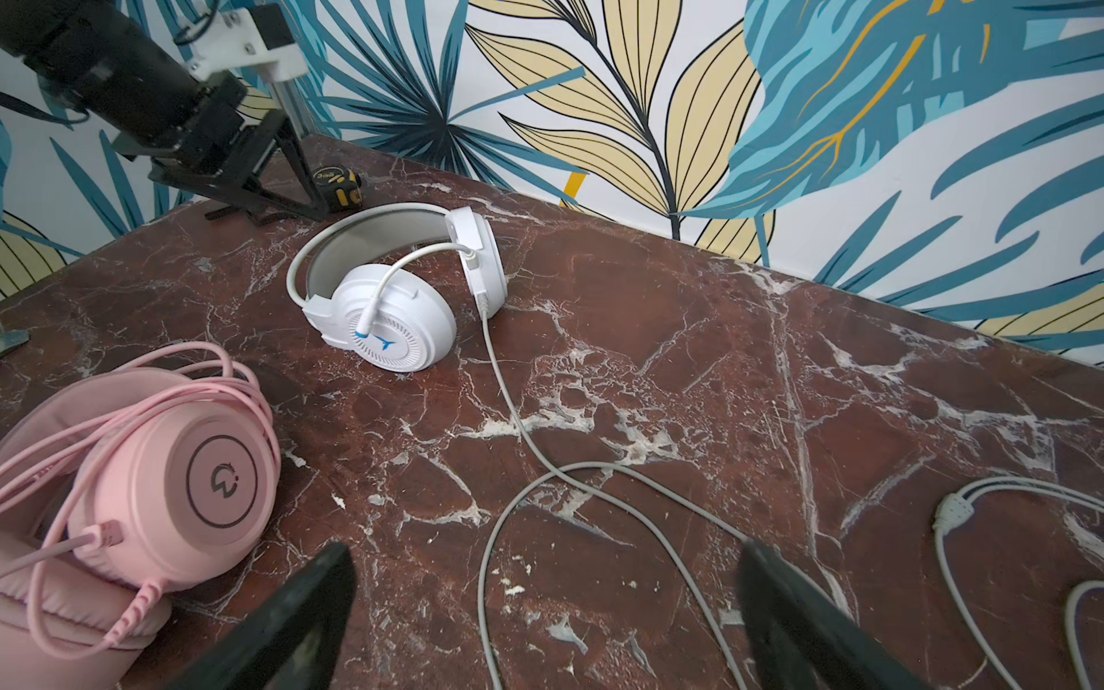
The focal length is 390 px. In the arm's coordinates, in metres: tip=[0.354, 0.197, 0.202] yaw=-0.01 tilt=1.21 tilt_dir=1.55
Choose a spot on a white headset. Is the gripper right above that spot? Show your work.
White headset: pixel (381, 314)
Spot straight below the gripper: (533, 653)
Offset right in the image ≈ -0.115 m
Offset up in the image ≈ 0.184 m
Image right, in the arm's axes = (cos(yaw), sin(yaw)) = (cos(-0.01), sin(-0.01)) = (1.000, -0.010)
Image up, in the arm's axes = (-sin(yaw), cos(yaw)) = (0.010, 1.000)
Move = offset right × image right + offset up × image up = -0.115 × (1.000, -0.010) + 0.184 × (0.010, 1.000) = (-0.113, 0.185) m
Target = tip + move = (0.354, 0.197) + (-0.113, 0.185) = (0.241, 0.382) m
Length of the move = √((-0.113)² + 0.185²) = 0.217 m
Lined up (within 0.02 m)? 0.217 ≥ 0.02, so no
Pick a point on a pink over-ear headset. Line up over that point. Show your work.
Pink over-ear headset: pixel (163, 449)
Spot straight below the gripper: (533, 653)
Offset right in the image ≈ -0.199 m
Offset up in the image ≈ 0.075 m
Image right, in the arm's axes = (cos(yaw), sin(yaw)) = (cos(-0.01), sin(-0.01)) = (1.000, -0.010)
Image up, in the arm's axes = (-sin(yaw), cos(yaw)) = (0.010, 1.000)
Move = offset right × image right + offset up × image up = -0.199 × (1.000, -0.010) + 0.075 × (0.010, 1.000) = (-0.198, 0.077) m
Target = tip + move = (0.354, 0.197) + (-0.198, 0.077) = (0.156, 0.274) m
Length of the move = √((-0.198)² + 0.077²) = 0.212 m
Already lined up (within 0.02 m)? 0.212 ≥ 0.02, so no
